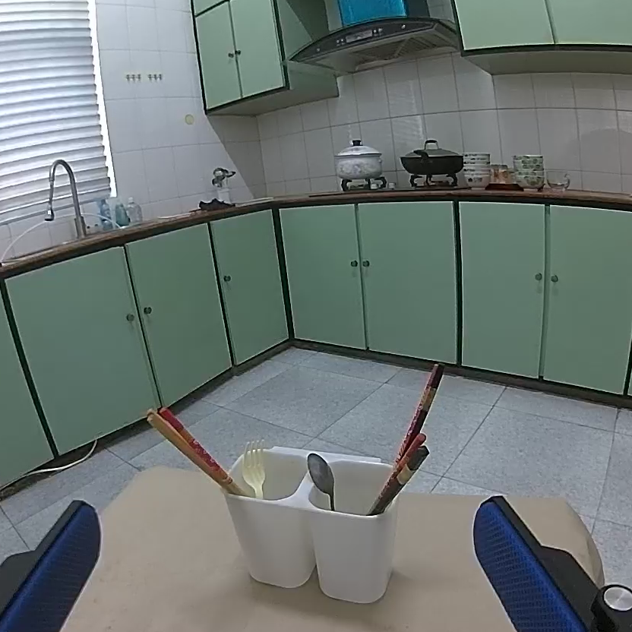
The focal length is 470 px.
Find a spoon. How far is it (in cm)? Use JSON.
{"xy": [322, 478], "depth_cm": 39.1}
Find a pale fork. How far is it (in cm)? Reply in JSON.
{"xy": [254, 469], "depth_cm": 43.4}
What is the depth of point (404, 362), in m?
2.14
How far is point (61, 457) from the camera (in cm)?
162.1
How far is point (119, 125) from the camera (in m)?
2.06
